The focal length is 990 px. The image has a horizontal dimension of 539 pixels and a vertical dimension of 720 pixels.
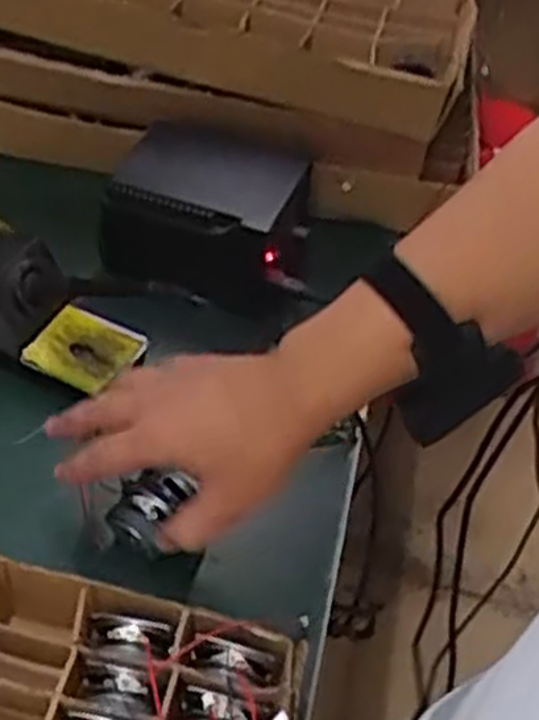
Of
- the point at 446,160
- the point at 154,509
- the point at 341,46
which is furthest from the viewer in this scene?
the point at 446,160

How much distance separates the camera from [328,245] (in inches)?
34.02

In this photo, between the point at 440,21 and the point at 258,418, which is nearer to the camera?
the point at 258,418

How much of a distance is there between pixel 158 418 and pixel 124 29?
1.318ft

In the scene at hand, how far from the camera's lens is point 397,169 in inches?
34.18

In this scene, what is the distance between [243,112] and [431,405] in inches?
14.43

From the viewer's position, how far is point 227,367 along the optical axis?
21.64 inches

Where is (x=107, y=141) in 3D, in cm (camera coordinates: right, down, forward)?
(-14.9, -20.1, 89.9)

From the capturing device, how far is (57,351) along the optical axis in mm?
716

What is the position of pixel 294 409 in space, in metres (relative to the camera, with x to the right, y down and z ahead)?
(0.013, 0.026, 0.524)

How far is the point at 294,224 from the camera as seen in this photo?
0.795m

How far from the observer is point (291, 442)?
0.529m

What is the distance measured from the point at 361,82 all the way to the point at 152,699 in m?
0.508

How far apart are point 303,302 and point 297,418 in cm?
27.2

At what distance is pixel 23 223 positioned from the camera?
2.970 ft

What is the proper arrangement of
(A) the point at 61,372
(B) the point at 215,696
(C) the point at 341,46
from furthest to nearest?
(C) the point at 341,46 > (A) the point at 61,372 > (B) the point at 215,696

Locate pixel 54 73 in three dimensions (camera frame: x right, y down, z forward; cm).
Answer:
(-18.6, -24.8, 83.9)

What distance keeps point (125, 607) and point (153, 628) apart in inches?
0.79

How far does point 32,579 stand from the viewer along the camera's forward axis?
1.838ft

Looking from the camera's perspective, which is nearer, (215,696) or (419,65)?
(215,696)

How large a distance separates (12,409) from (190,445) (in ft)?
0.693

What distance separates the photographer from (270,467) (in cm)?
53.4

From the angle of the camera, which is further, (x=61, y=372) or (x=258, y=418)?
(x=61, y=372)
